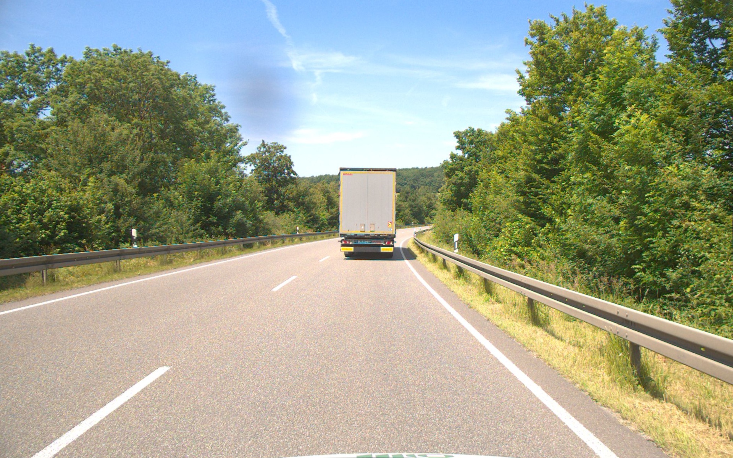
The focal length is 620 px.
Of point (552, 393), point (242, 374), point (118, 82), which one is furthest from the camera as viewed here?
point (118, 82)

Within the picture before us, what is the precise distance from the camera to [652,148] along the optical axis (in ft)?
41.4

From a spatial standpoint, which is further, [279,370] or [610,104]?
[610,104]

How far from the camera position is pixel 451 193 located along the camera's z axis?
195 ft

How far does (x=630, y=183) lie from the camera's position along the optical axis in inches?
474

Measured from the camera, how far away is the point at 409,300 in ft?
42.8

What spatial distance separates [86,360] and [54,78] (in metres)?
42.8

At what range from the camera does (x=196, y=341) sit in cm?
809

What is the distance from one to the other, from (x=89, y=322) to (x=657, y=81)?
519 inches

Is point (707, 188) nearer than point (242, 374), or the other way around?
point (242, 374)

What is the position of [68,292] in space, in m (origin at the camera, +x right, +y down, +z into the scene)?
(-6.60, 1.39, 13.39)

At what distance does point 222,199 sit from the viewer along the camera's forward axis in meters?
40.0

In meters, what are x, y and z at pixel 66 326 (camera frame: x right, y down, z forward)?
(-4.49, 1.41, 9.04)

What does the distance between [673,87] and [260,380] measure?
11.3 metres

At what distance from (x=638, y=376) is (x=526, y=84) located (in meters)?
21.3

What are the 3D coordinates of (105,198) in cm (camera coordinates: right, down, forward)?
(-1226, -118, 2828)

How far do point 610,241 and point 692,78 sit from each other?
143 inches

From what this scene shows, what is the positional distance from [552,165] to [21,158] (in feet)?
97.4

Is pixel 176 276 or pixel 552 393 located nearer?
pixel 552 393

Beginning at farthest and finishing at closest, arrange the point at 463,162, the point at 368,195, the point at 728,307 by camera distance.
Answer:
the point at 463,162, the point at 368,195, the point at 728,307

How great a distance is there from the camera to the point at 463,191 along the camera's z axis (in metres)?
64.3

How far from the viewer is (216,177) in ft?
131

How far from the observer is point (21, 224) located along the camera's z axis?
18.6 metres
